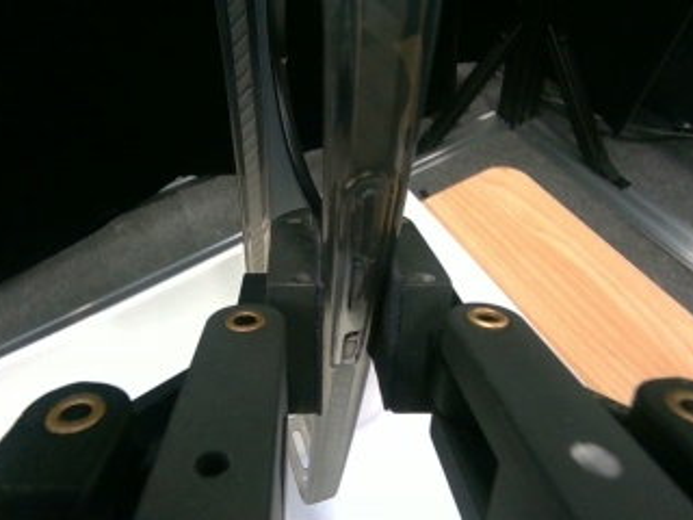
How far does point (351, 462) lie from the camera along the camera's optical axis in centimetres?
28.3

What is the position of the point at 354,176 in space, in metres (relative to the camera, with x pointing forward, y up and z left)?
(0.070, 0.012, -0.001)

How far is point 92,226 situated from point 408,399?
131.2 centimetres

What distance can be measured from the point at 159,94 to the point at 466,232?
927 mm

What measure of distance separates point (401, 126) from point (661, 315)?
0.351m

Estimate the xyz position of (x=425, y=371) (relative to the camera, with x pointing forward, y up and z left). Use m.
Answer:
(0.085, -0.020, -0.014)

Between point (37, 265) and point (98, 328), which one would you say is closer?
point (98, 328)

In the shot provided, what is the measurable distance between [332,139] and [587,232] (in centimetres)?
37.5

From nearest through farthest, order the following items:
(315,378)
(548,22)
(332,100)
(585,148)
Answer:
1. (332,100)
2. (315,378)
3. (548,22)
4. (585,148)

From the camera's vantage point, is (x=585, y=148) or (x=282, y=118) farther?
(x=585, y=148)

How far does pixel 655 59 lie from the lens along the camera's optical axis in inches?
41.98

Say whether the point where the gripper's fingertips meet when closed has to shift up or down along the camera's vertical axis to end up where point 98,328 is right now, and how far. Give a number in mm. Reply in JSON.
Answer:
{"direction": "down", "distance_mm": 31}

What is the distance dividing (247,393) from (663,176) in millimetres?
1487

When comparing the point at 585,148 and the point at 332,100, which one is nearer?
the point at 332,100

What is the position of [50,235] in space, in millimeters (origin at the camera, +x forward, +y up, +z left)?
(1151, 65, 765)

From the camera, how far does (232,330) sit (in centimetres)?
7.2

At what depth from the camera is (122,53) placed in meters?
0.955

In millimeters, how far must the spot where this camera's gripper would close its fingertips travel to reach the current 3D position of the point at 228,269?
166

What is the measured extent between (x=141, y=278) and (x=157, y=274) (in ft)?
0.148

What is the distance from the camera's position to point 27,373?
0.809 feet

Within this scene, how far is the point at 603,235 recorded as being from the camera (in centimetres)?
120.8

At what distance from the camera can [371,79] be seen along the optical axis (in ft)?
0.199

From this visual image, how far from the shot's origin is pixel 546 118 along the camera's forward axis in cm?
142.4

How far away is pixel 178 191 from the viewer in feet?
4.482

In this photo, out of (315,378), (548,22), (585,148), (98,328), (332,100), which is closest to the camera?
(332,100)

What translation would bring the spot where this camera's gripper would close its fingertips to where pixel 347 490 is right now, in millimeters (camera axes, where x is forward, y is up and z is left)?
(161, -128, -2)

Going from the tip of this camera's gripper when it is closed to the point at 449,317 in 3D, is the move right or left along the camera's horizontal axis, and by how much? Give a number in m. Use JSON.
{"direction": "right", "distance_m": 0.018}
